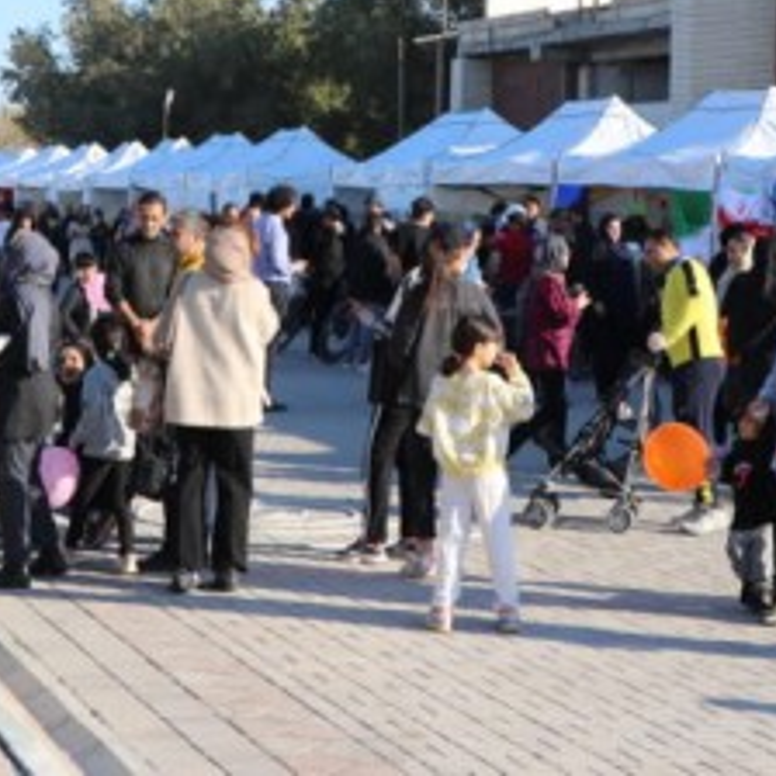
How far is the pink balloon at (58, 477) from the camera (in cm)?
921.9
